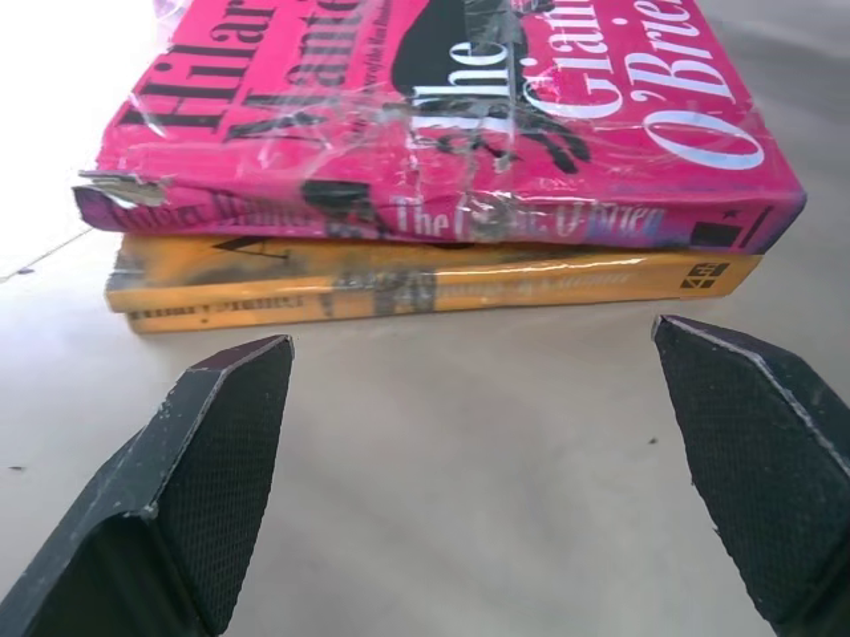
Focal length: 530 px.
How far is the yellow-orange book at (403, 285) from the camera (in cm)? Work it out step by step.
Real size ≈ 19.6 cm
Edge pixels: (106, 285), (739, 285)
Size in the image = 739 - 106 = 633 px
Distance = focal length × real size / size in the image = 530 × 19.6 / 633 = 16.4 cm
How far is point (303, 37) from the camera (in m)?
0.189
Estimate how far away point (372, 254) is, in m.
0.159
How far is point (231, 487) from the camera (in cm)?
7.1
